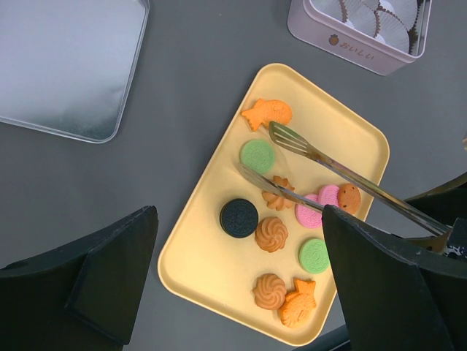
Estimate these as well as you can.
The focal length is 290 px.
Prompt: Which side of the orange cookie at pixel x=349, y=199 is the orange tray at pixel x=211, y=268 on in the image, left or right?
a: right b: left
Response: b

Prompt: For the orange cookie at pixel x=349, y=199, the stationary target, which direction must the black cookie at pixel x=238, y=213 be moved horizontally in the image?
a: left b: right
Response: b

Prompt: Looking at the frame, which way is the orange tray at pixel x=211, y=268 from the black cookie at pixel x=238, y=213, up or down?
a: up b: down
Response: b

